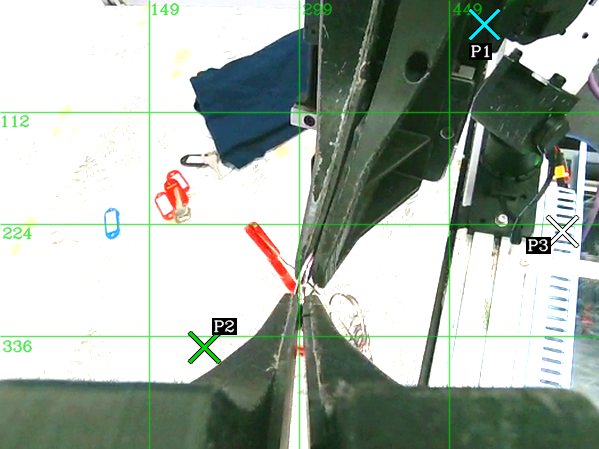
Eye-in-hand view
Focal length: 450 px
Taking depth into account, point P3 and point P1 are 39.8 cm apart.
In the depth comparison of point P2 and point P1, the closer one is point P1.
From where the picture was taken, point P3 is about 48.9 cm away.
